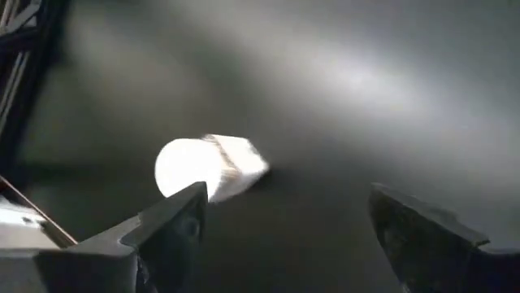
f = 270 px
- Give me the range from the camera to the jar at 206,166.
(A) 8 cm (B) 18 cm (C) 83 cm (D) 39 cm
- (B) 18 cm
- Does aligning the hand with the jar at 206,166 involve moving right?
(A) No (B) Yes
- (A) No
